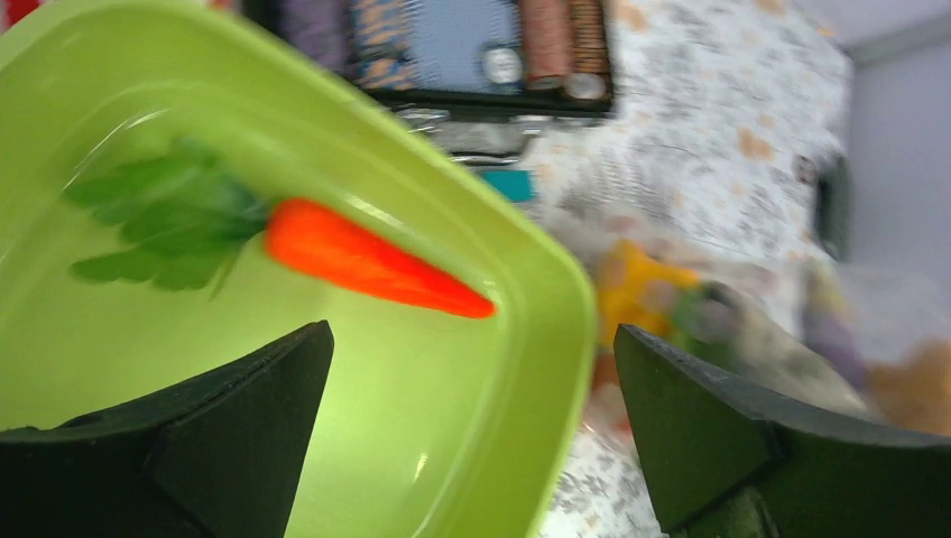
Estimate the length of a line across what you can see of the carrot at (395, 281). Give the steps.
Real size ≈ 15.6 cm
Edges: (270, 218), (469, 318)
Size in pixels = √((469 − 270)² + (318 − 218)²) = 223 px
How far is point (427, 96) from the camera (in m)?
0.330
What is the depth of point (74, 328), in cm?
25.8
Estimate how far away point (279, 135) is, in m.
0.297
